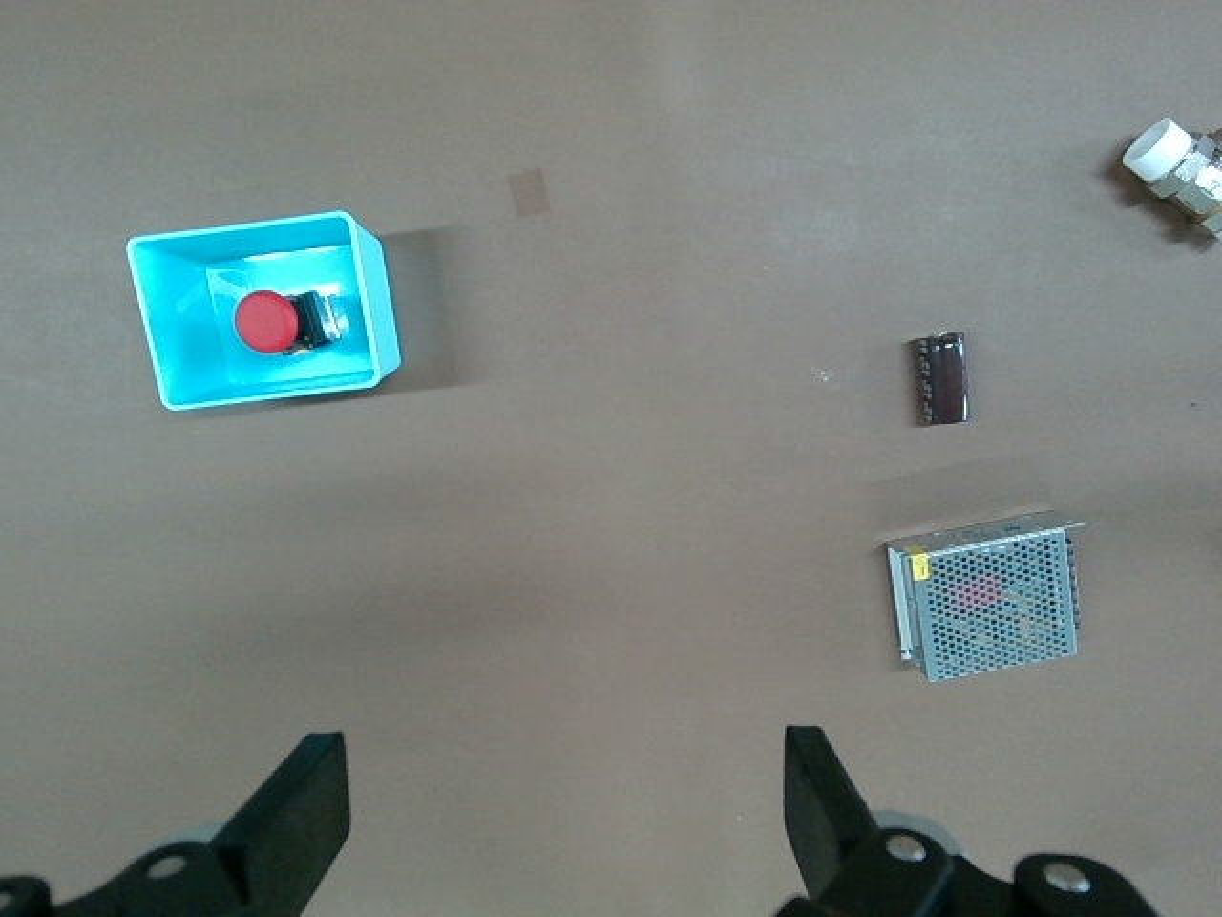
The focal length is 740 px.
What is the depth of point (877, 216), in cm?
51.3
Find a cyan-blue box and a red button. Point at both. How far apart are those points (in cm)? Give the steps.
Cyan-blue box: pixel (193, 276), depth ≈ 50.8 cm
Red button: pixel (264, 319), depth ≈ 45.5 cm
Offset in the image plane ≈ 8.5 cm
Depth offset = 50.8 − 45.5 = 5.3 cm
Distance = √(offset in the image plane² + depth offset²) = √(8.5² + 5.3²) = 10.0 cm
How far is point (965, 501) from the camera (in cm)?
55.2
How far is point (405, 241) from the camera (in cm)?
52.1
